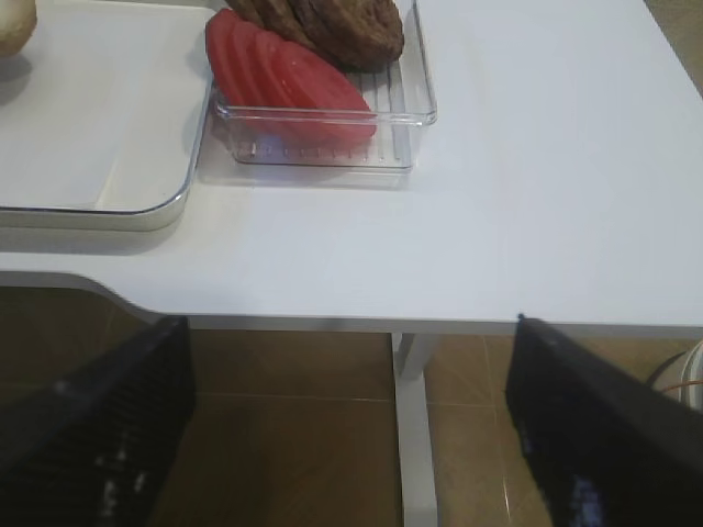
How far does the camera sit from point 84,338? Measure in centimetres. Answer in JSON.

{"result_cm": 108.9}

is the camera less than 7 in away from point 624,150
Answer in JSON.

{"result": false}

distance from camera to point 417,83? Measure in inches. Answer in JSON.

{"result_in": 15.9}

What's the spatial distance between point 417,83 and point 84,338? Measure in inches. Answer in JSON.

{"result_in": 37.6}

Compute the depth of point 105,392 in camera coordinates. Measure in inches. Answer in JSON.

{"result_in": 3.3}

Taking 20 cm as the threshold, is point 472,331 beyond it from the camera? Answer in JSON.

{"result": true}

